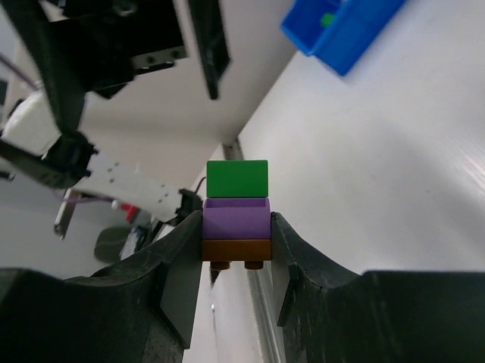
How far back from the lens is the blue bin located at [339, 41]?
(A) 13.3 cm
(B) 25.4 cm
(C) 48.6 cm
C
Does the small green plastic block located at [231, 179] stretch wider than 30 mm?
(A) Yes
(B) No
B
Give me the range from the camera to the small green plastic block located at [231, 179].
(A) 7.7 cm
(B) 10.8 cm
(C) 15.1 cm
C
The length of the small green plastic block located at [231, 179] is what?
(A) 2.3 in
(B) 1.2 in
B
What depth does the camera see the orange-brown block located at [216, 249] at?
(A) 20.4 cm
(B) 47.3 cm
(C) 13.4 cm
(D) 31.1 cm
C
